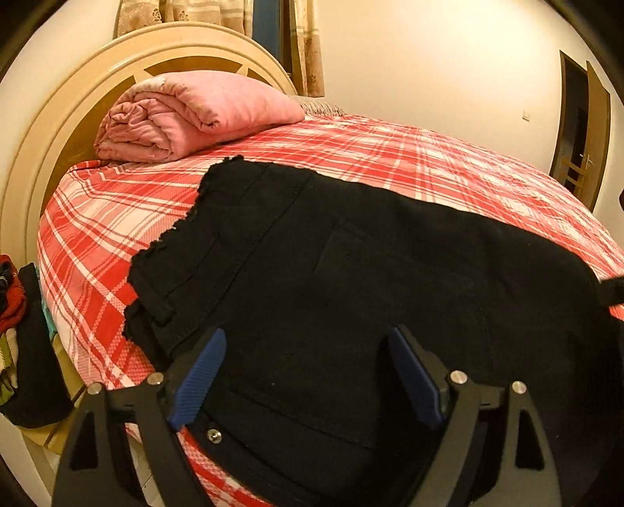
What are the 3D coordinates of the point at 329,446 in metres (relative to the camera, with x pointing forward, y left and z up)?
(0.073, -0.009, -0.069)

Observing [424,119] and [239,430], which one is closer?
[239,430]

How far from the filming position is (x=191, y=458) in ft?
0.23

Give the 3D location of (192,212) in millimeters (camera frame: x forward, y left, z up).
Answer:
(141, 73, 36)

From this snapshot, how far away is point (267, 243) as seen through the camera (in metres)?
0.13

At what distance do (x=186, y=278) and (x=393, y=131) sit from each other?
0.82m

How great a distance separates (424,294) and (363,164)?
266mm

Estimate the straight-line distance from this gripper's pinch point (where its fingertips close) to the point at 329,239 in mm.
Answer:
52

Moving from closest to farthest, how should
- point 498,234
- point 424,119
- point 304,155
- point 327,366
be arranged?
point 327,366 → point 498,234 → point 304,155 → point 424,119

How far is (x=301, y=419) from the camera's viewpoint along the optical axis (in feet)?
0.27

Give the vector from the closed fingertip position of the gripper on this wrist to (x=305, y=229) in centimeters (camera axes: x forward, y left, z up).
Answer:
(0.2, 0.0, 5.6)

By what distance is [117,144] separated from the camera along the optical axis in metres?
0.38

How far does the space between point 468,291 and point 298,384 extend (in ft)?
0.33

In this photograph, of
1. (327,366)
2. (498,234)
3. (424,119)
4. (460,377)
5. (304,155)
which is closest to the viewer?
(460,377)

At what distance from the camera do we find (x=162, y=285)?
0.11m

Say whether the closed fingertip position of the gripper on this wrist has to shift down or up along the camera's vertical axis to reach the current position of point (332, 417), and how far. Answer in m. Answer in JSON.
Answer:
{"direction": "down", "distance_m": 0.025}

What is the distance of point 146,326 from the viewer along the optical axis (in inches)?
4.21

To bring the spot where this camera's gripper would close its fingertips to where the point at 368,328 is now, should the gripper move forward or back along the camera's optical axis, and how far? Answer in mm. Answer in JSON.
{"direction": "back", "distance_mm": 27}

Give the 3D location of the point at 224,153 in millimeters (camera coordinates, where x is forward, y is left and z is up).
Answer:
(369, 142, 199)

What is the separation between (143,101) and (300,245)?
1.628 ft

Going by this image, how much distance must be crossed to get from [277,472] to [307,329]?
0.212 feet

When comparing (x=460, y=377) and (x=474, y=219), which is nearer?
(x=460, y=377)

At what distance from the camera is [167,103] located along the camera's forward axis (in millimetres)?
324

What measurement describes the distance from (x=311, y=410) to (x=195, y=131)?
0.46 meters

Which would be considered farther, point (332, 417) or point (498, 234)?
point (498, 234)

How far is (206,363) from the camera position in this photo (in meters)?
0.08

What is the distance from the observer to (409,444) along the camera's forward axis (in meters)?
0.07
